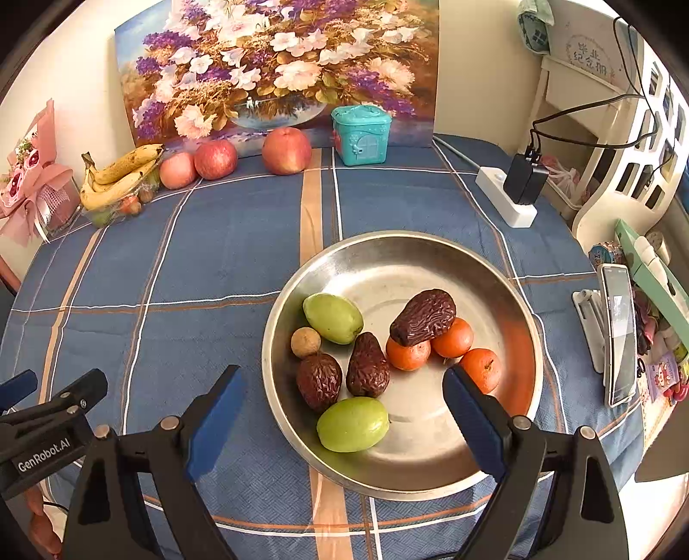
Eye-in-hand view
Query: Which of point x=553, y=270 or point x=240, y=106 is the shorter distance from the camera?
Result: Point x=553, y=270.
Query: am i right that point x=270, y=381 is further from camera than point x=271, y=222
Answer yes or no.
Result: No.
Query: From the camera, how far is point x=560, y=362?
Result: 197 millimeters.
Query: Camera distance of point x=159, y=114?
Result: 311 millimeters.
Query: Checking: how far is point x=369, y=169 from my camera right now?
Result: 369 millimeters.
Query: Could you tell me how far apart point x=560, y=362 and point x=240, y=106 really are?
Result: 576 millimeters.
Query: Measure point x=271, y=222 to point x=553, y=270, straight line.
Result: 367 millimeters.
